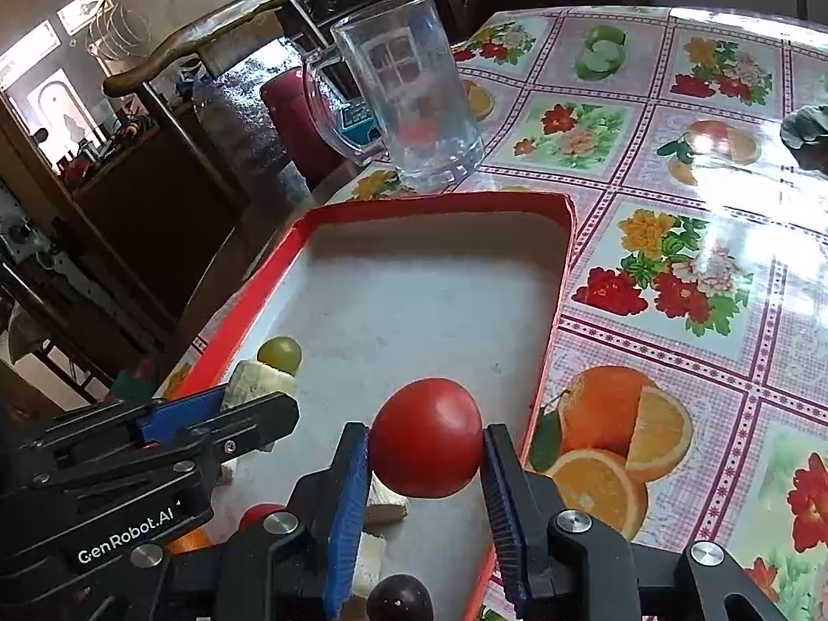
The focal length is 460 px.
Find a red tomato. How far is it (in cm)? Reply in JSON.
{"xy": [425, 435], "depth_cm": 11.0}
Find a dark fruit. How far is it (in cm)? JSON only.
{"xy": [400, 609], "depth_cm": 14.0}
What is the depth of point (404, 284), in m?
0.289
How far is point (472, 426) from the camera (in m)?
0.115
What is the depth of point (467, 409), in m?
0.117
